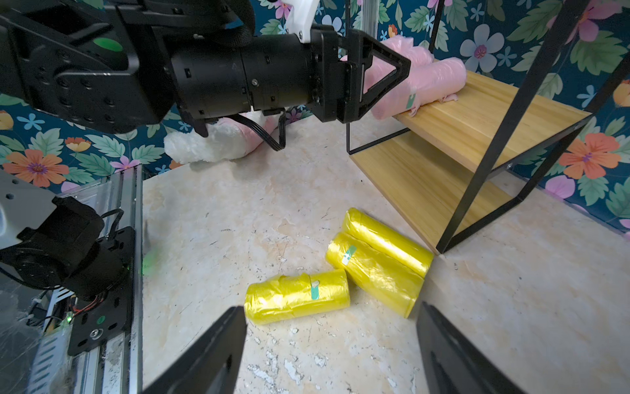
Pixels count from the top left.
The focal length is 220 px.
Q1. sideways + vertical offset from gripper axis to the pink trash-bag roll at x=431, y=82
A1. 5.8 inches right, 3.0 inches up

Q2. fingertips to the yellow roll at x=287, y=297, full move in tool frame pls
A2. 2.0 inches left, 6.1 inches down, 5.4 inches forward

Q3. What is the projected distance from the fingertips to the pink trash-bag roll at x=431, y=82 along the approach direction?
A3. 11.1 inches

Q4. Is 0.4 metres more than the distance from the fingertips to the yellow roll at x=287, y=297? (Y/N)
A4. Y

